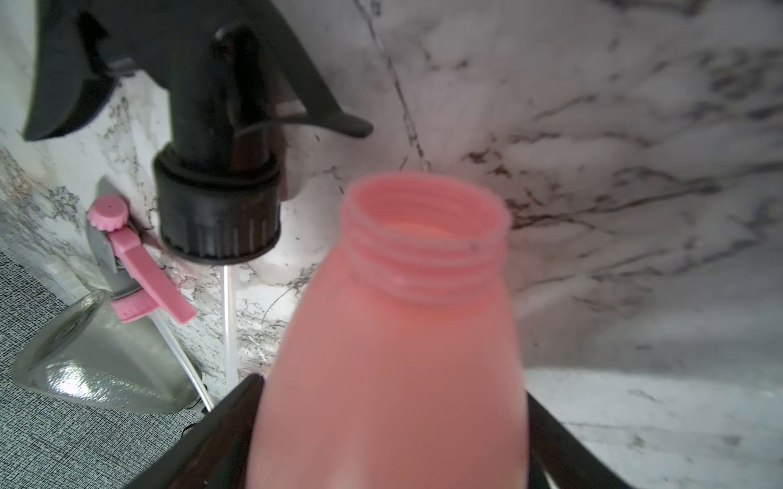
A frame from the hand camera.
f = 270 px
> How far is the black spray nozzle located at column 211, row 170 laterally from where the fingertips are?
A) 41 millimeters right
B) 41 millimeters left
B)
